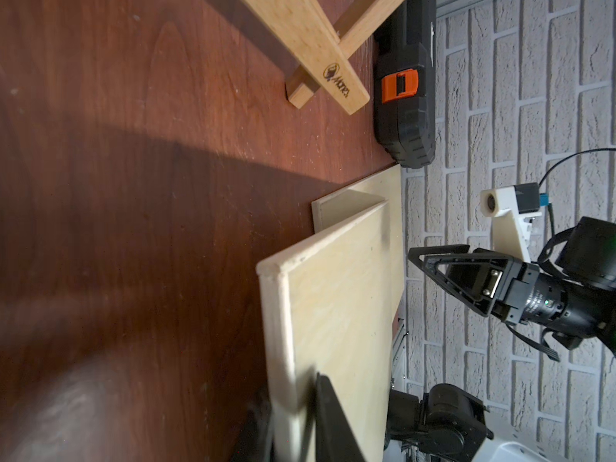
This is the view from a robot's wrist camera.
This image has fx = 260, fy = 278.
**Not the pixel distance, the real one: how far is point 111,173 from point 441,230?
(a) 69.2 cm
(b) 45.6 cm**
a

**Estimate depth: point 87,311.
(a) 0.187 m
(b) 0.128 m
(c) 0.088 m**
c

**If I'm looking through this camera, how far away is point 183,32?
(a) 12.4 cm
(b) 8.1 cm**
a

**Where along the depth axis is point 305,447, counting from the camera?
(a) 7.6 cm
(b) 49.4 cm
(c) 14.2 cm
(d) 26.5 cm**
a

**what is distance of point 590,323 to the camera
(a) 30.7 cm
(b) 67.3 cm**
a

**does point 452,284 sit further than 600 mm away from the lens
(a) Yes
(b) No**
b

